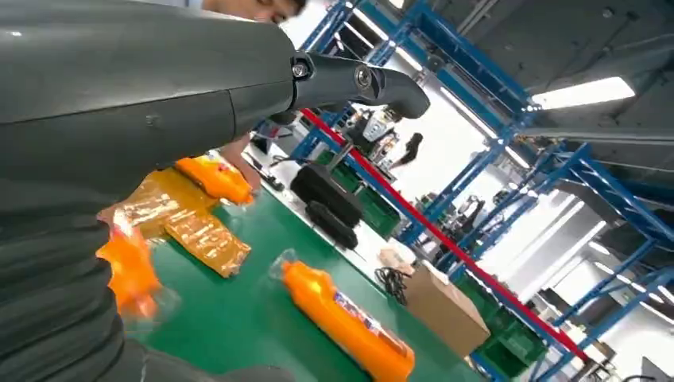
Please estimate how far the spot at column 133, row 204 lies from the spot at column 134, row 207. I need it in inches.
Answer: 0.3 in
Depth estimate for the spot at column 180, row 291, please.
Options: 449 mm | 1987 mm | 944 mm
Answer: 449 mm
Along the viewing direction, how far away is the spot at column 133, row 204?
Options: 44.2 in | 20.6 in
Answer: 20.6 in
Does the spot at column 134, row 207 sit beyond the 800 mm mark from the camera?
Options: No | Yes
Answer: No
